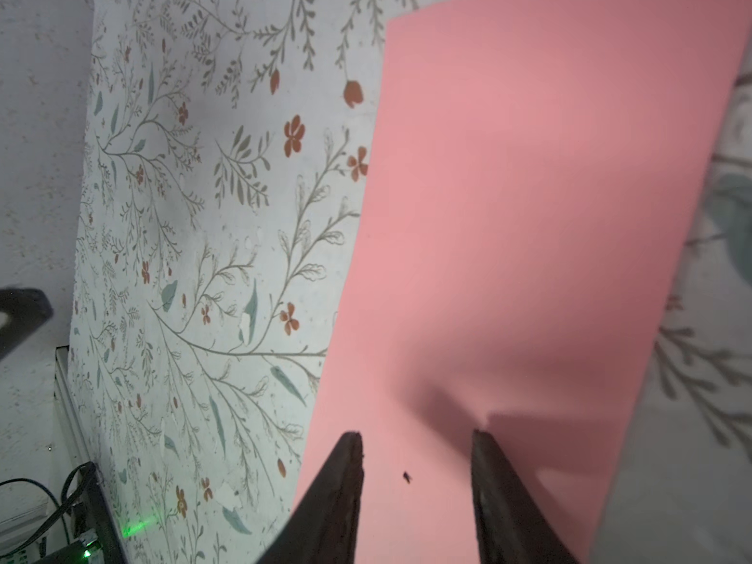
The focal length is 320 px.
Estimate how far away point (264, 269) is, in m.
0.16
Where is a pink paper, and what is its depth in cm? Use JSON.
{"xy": [556, 93], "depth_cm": 8.4}
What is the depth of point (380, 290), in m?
0.12
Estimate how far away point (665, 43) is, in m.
0.07
